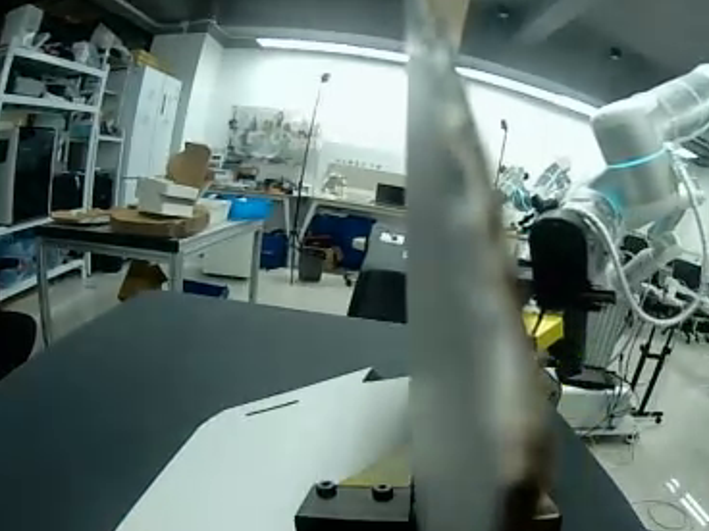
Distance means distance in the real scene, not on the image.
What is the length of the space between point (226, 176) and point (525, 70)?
3.679 meters

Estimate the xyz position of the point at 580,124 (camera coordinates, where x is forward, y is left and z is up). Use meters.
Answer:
(4.396, -2.802, 1.909)

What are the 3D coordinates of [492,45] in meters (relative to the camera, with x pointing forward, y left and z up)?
(3.958, -1.444, 2.576)

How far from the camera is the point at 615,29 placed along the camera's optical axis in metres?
3.066

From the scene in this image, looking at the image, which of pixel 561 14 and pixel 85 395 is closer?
pixel 85 395

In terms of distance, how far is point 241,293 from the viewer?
3282 millimetres

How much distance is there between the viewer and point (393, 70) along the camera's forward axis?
4571mm

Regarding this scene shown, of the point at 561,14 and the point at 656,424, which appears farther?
the point at 561,14

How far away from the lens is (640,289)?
166.1 centimetres

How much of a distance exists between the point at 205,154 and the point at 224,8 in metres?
3.755

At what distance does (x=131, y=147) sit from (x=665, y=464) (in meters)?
4.570

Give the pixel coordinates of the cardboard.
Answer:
(465, 366)

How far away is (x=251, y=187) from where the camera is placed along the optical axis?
454.0 cm

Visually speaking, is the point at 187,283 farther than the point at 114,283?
No

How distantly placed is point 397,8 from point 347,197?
89.79 inches

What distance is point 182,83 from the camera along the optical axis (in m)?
3.937

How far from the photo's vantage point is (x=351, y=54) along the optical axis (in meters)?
4.540

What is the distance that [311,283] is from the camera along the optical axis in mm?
3808
